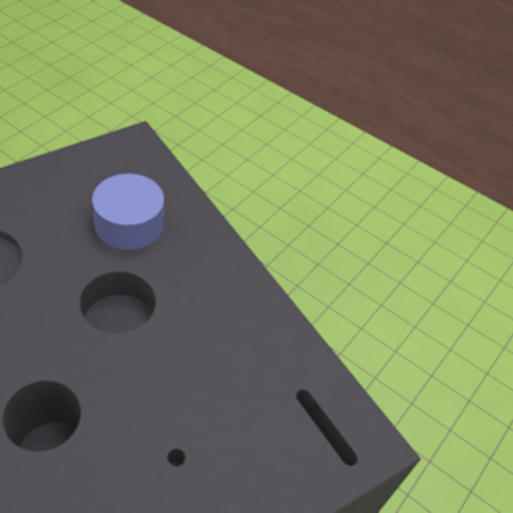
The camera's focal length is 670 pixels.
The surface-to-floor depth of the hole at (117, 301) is 17 mm.
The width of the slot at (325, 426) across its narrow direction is 6 mm.
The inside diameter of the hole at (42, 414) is 28 mm.
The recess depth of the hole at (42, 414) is 35 mm.
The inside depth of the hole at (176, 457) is 12 mm.
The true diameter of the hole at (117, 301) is 31 mm.
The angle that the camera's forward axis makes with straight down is 40°.
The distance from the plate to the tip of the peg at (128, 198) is 16 mm.
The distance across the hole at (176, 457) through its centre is 6 mm.
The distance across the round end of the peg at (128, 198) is 30 mm.
